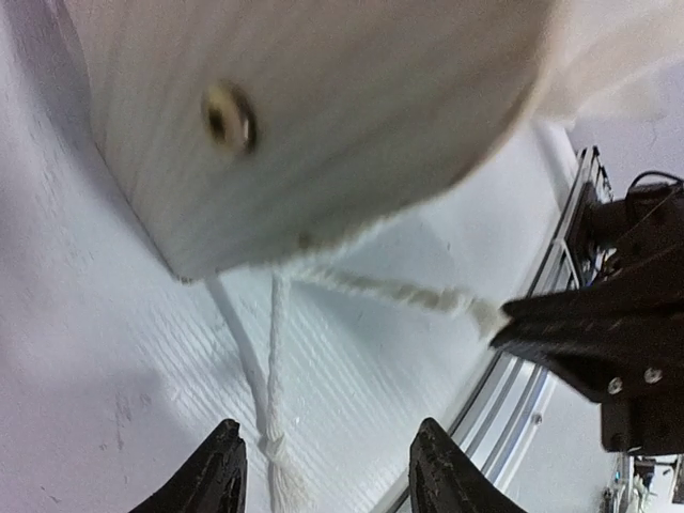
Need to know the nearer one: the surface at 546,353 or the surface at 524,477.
surface at 546,353

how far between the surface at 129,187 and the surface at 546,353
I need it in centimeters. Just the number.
15.6

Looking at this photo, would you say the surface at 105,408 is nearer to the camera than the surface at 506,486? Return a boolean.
True

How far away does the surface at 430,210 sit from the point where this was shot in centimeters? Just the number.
23.0

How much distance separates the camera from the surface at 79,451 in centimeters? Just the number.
10.0

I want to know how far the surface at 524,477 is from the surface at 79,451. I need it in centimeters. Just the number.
33.6

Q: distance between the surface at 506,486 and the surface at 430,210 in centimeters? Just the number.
22.4

